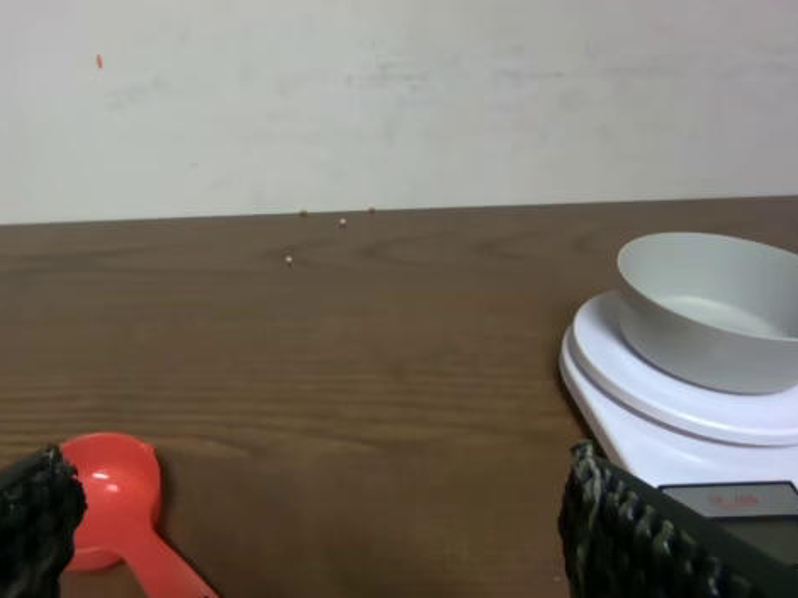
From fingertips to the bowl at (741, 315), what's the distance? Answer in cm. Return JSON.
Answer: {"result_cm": 36.6}
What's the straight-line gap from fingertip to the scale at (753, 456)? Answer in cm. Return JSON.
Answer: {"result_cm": 28.7}
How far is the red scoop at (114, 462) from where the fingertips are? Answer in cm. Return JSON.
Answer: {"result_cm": 22.5}
